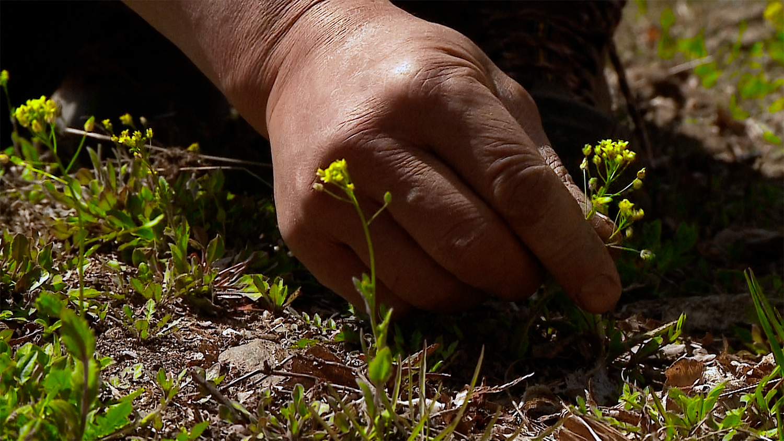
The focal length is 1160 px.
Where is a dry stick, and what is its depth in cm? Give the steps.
Pixel: (164, 149)
Endpoints: (62, 130), (271, 166)
Size in the image = √((271 - 62)² + (166 - 130)²) = 212 px
True size ≈ 8.3 cm
Depth = focal length · true size / size in the image = 1160 · 8.3 / 212 = 45.4 cm
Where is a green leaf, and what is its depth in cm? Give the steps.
Pixel: (77, 335)
Endpoints: (64, 309), (88, 359)
Size in the image = √((88 - 64)² + (359 - 309)²) = 55 px
True size ≈ 1.4 cm
Depth = focal length · true size / size in the image = 1160 · 1.4 / 55 = 29.5 cm
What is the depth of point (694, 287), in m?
0.473
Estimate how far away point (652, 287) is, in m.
0.462
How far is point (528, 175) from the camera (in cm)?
36.0
